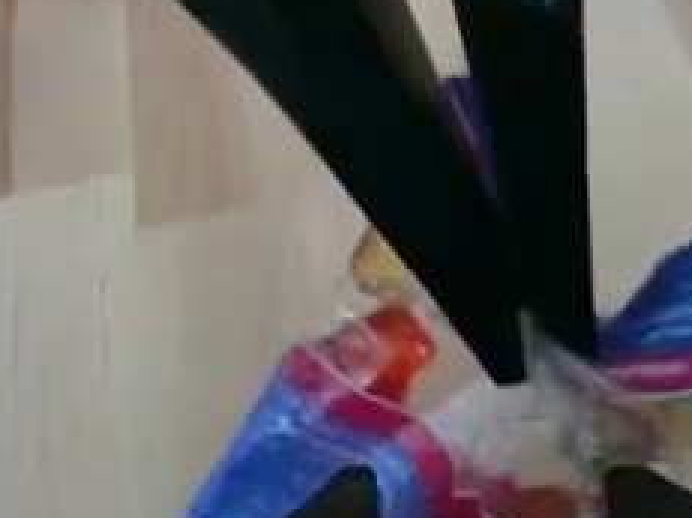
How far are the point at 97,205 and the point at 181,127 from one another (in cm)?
2.8

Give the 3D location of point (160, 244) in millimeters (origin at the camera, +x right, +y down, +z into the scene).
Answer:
(-41, -3, 223)

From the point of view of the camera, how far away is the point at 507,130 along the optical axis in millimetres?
94

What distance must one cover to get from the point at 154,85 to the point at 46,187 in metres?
0.038

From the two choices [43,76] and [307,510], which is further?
[43,76]

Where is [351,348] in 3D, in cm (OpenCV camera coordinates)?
(0.1, 1.2, 12.4)

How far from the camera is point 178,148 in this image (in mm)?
240

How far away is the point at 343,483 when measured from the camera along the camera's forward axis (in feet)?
0.325

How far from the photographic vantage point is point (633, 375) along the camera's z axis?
0.098m

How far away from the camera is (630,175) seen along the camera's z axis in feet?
0.686

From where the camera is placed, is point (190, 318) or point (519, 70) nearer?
point (519, 70)

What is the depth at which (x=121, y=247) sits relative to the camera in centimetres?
22.4

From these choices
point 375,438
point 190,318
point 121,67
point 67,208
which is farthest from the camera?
point 121,67

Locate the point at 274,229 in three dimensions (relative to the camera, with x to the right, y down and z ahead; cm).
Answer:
(-1.6, -0.6, 21.9)

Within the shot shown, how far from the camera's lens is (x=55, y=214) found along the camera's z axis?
23.4cm

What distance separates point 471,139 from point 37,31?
199mm

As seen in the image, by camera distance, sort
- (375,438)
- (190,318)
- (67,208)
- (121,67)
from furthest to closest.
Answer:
(121,67)
(67,208)
(190,318)
(375,438)

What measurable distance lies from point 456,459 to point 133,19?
198mm

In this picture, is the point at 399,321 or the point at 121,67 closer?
the point at 399,321

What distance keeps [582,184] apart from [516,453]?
0.101 ft

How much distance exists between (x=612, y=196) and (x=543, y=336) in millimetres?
114

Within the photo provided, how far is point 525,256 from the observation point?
9.8 cm

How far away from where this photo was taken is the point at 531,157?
0.094 m
